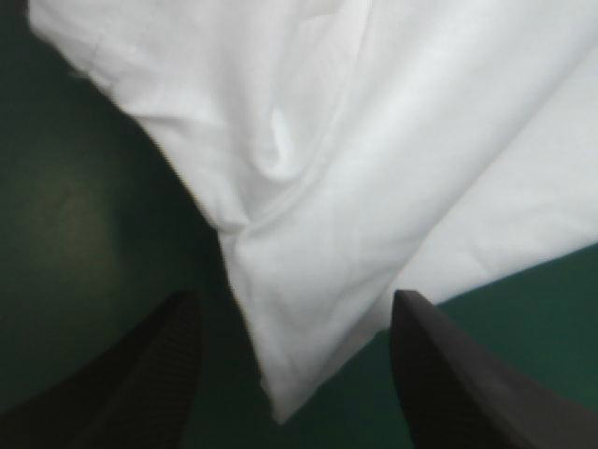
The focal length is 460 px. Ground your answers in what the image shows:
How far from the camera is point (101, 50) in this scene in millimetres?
96

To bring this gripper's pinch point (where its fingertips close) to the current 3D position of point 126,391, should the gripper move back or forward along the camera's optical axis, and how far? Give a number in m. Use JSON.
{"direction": "back", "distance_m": 0.047}

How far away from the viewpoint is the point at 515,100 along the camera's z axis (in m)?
0.112

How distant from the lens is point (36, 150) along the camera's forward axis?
124 millimetres

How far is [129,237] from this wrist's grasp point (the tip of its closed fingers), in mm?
54

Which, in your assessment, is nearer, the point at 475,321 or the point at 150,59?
the point at 150,59

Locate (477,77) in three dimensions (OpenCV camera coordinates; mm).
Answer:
(43, -29, 110)

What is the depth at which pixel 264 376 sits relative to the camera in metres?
0.114

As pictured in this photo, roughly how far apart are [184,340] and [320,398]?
6.3 cm

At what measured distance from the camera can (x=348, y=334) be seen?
0.118m

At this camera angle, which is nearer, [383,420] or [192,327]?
[192,327]

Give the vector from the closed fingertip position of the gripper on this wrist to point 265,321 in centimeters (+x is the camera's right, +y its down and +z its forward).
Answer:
(-0.8, -0.3, -1.1)

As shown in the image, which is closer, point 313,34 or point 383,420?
point 313,34

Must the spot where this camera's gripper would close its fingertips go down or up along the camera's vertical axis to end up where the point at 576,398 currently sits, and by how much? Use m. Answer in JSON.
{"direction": "down", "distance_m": 0.034}

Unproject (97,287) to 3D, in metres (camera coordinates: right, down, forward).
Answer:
(-0.057, 0.025, 0.134)

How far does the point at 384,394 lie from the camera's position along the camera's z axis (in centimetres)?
14.8

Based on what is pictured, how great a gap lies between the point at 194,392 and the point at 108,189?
0.058 m

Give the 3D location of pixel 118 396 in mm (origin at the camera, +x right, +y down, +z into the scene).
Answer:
(-27, 30, 72)

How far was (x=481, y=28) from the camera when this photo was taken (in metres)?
0.111

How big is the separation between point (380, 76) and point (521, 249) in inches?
2.79

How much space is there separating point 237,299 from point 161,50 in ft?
0.190

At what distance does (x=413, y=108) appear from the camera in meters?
0.107

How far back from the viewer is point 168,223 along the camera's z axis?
13.1cm

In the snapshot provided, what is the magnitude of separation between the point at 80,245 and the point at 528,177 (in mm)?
127

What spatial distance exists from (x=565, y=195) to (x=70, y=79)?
0.140 meters
